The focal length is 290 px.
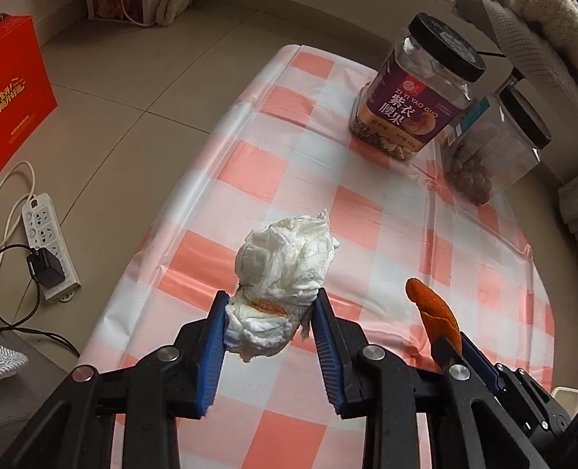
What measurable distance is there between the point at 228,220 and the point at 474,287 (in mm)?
297

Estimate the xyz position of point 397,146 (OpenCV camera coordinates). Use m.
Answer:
(0.139, -0.111, 0.338)

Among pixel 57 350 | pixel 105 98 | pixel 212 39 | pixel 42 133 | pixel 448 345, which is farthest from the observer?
pixel 212 39

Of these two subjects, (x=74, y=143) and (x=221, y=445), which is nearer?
(x=221, y=445)

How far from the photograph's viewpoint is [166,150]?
558 mm

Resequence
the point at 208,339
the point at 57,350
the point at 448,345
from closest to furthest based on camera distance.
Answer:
the point at 208,339 → the point at 448,345 → the point at 57,350

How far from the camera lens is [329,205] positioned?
0.283 metres

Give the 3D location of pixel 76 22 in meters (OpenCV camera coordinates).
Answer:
(-0.822, -0.838, 0.667)

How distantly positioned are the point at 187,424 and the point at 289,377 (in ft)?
0.289

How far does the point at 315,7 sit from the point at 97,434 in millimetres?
1257

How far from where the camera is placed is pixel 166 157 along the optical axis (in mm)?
553

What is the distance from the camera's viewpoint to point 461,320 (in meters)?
0.278

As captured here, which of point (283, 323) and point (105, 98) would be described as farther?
point (105, 98)

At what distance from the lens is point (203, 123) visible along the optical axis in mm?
614

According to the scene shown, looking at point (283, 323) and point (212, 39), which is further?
point (212, 39)

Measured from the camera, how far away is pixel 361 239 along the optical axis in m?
0.278

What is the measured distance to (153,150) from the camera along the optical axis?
549 mm

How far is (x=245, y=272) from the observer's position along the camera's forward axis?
0.110 meters

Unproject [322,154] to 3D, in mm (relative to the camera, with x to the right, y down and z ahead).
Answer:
(37, -87, 308)

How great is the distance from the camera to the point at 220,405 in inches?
7.30

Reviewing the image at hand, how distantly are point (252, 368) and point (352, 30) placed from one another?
1.196m

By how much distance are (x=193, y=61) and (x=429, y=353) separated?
2.850ft

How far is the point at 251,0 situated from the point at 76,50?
70.1 centimetres
